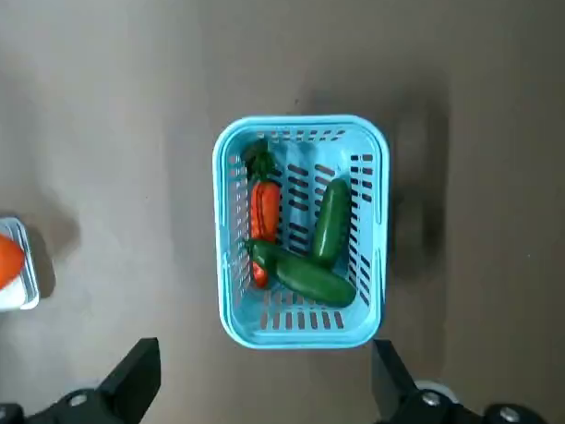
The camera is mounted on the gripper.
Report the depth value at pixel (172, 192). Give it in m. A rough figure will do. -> 0.56 m
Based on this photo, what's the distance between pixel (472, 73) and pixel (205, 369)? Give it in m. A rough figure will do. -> 0.64 m
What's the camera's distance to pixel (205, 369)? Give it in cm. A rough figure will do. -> 61 cm
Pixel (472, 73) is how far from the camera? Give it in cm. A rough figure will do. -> 53 cm
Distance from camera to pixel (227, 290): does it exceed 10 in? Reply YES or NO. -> YES
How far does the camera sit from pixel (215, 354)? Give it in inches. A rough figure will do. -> 24 in
